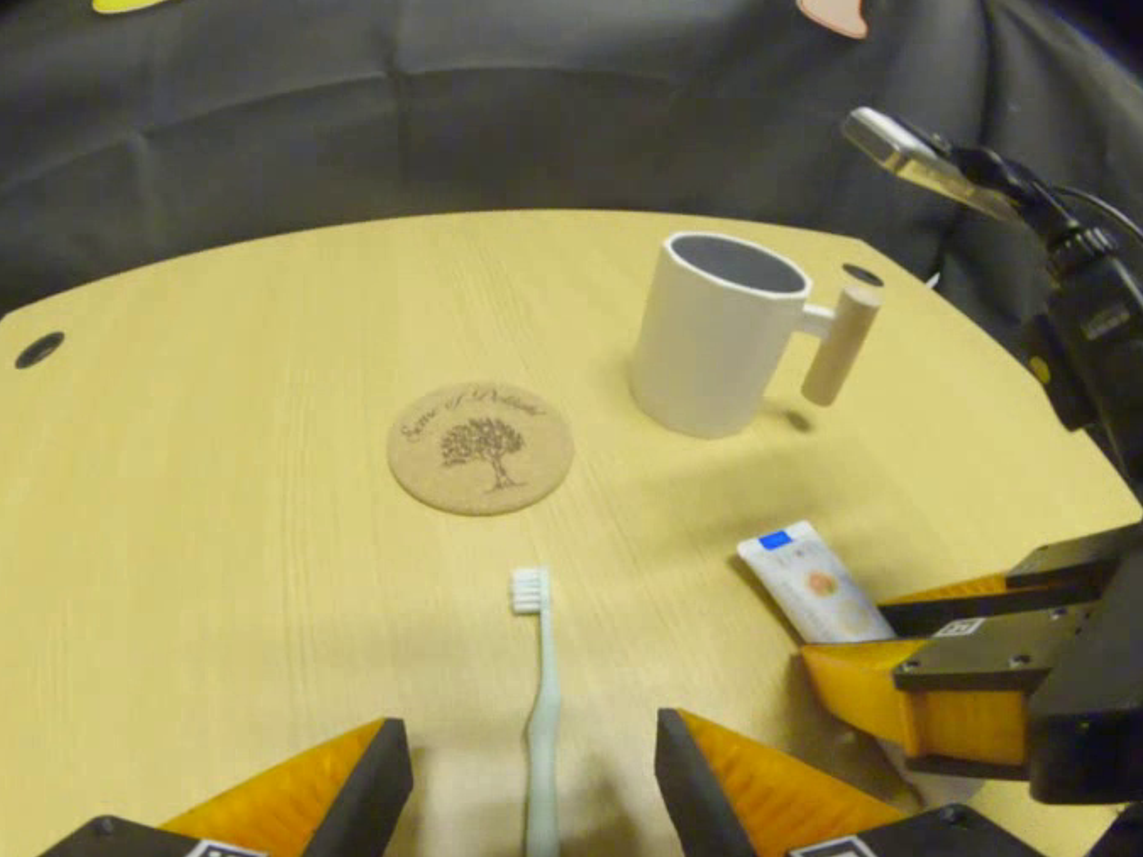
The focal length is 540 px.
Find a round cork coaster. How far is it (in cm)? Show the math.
Position in the image: (476, 437)
Edge pixels: (386, 447), (573, 447)
Size in pixels = 573 − 386 = 187 px
Actual size ≈ 10.0 cm
Distance from the camera = focal length × actual size / size in pixels = 540 × 10.0 / 187 = 28.9 cm
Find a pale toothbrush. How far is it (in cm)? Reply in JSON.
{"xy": [529, 578], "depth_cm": 23.0}
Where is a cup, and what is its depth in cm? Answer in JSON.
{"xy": [732, 307], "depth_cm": 23.7}
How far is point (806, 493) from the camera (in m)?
0.282
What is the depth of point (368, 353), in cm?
34.1
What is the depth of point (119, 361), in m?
0.333
